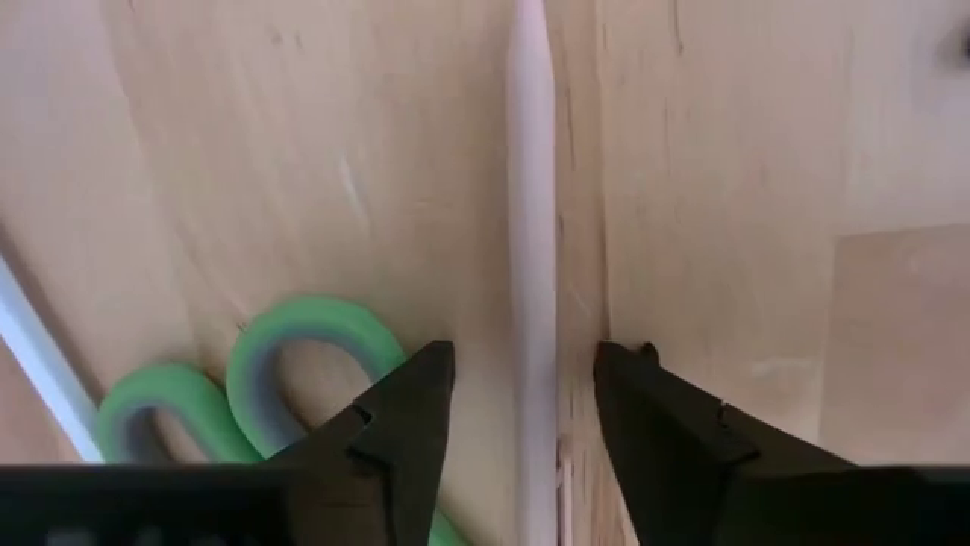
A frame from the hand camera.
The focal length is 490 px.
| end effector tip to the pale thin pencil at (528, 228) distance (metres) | 0.034 |
